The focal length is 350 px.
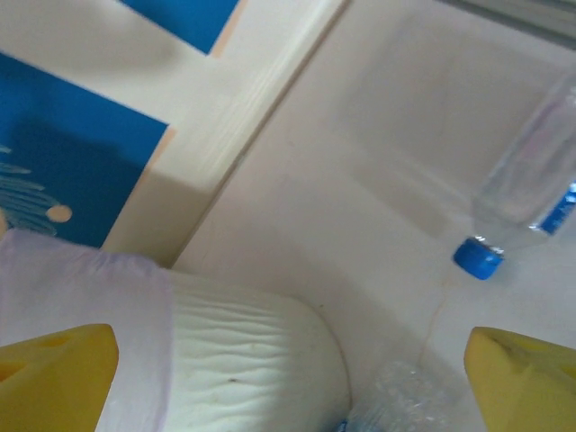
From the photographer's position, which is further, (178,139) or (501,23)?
(178,139)

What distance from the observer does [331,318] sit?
39.5 centimetres

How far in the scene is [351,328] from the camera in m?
0.373

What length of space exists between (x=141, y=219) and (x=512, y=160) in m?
0.592

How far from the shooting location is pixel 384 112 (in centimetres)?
41.3

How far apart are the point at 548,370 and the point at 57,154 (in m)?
0.617

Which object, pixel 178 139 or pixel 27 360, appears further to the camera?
pixel 178 139

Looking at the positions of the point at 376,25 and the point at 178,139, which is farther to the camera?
the point at 178,139

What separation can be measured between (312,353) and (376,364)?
0.064 metres

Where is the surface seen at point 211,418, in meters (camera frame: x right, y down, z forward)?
(-0.050, 0.137, 0.238)

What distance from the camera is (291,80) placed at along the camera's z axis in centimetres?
58.6

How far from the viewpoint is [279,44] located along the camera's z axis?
21.33 inches

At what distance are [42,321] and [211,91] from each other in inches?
17.45

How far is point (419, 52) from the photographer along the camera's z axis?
15.66 inches

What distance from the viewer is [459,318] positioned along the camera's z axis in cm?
29.7

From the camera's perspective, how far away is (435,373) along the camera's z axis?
0.301 meters

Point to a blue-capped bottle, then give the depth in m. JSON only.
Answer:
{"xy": [531, 189], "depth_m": 0.281}

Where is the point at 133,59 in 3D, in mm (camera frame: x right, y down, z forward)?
(-209, -214, 481)
